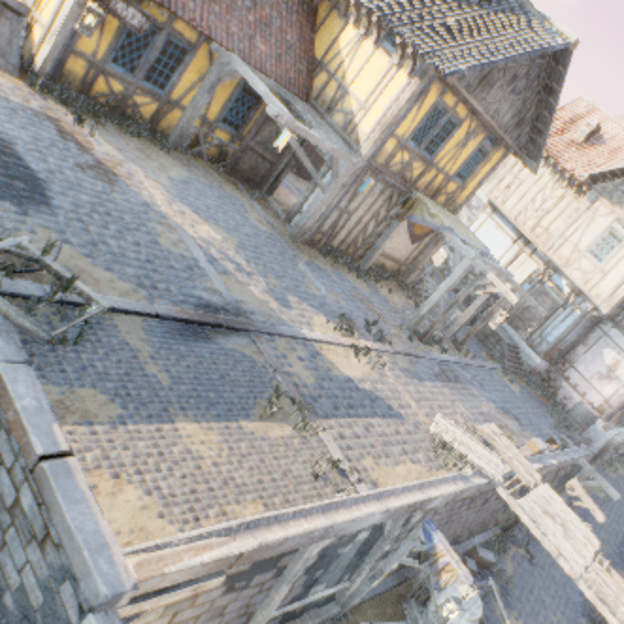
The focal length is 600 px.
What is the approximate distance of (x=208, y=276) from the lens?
40.9 feet

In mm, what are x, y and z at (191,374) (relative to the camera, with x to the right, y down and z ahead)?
(-1774, 998, 9501)

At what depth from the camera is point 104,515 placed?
21.3ft

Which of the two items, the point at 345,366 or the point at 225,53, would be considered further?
the point at 225,53

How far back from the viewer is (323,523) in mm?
8336

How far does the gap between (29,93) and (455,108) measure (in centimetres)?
1043

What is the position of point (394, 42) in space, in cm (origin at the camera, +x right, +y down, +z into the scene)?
(233, -704, 1666)

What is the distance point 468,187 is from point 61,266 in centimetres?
1451

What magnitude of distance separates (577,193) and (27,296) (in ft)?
73.3

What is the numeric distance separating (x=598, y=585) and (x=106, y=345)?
36.2 ft

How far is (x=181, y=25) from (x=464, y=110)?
7.72m

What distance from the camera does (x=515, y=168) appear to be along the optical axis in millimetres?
26821

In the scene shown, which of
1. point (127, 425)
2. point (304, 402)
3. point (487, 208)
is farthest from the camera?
point (487, 208)

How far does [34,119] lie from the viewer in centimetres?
1311

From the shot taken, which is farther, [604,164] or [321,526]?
[604,164]

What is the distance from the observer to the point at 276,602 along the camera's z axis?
9.17m

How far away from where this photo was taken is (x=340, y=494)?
924cm

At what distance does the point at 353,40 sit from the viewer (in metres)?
17.6

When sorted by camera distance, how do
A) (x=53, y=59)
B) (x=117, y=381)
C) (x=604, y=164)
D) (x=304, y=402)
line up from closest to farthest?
(x=117, y=381)
(x=304, y=402)
(x=53, y=59)
(x=604, y=164)

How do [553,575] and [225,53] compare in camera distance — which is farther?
[553,575]

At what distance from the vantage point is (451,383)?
55.7 feet

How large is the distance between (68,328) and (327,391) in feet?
16.1

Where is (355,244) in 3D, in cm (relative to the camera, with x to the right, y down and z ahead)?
(149, -206, 1936)
